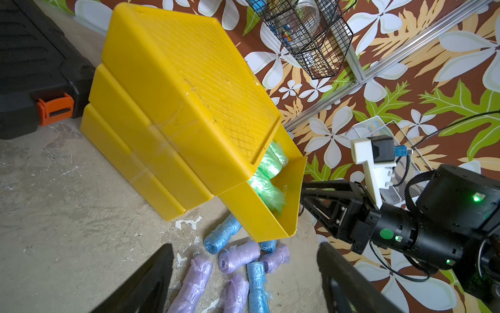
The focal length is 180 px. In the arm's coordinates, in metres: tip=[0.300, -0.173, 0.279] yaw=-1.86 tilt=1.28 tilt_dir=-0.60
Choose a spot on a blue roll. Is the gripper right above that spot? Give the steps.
Blue roll: pixel (217, 238)
Going straight down, the gripper lands at: (112, 285)
Gap right in the picture ≈ 0.142 m
Gap up in the picture ≈ 0.076 m
Picture right, in the arm's axes = (cos(yaw), sin(yaw)) = (cos(-1.86), sin(-1.86)) = (-0.285, -0.958)
Picture up, in the arm's axes = (-sin(yaw), cos(yaw)) = (0.958, -0.285)
Move = gap right × picture right + gap up × picture up = 0.142 × (-0.285, -0.958) + 0.076 × (0.958, -0.285) = (0.032, -0.158) m
New position = tip + move = (0.300, -0.173) + (0.032, -0.158) = (0.332, -0.331) m
Distance to move = √(0.032² + (-0.158)²) = 0.161 m
Lined up (within 0.02 m)? 0.161 ≥ 0.02, so no
